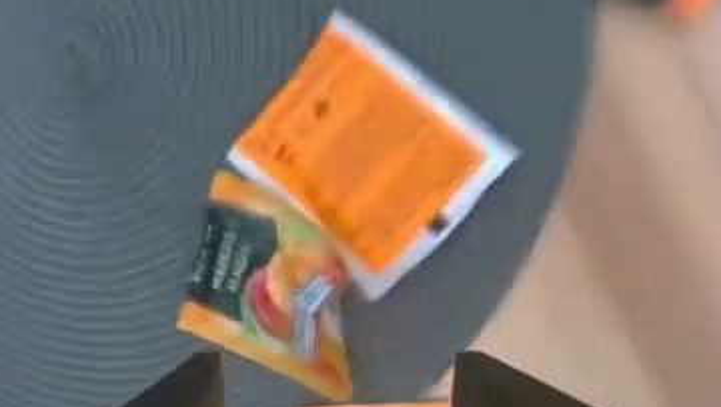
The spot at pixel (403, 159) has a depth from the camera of 22.4 cm.
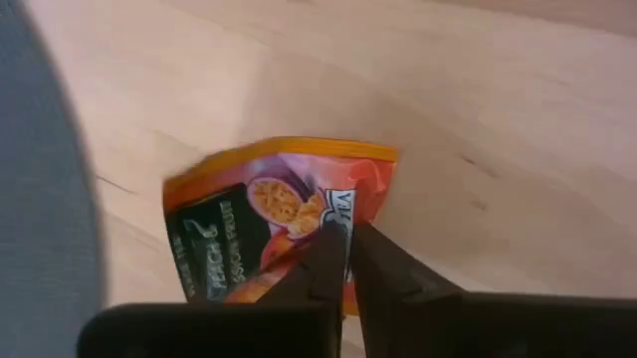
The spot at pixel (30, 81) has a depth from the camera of 12.0 cm.
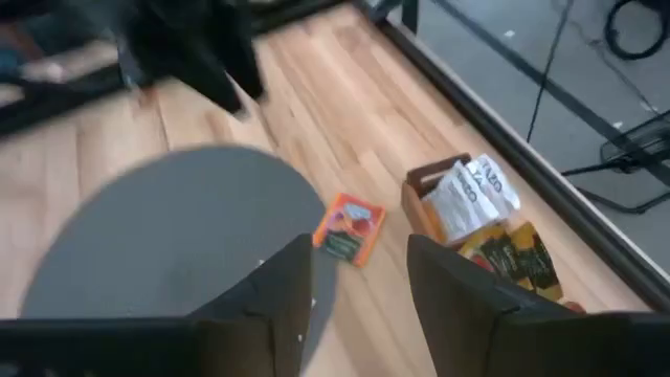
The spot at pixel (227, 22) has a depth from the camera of 24.2 cm.
